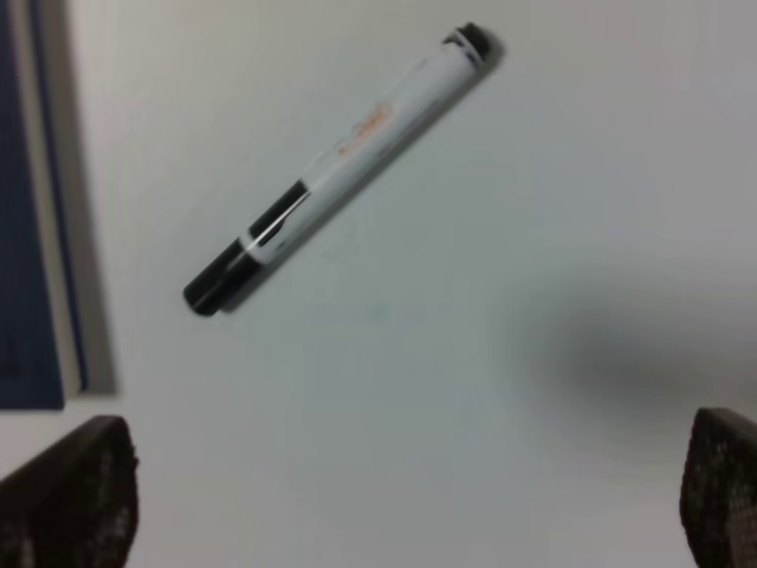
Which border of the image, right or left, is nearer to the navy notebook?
Left.
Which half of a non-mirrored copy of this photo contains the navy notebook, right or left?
Left.
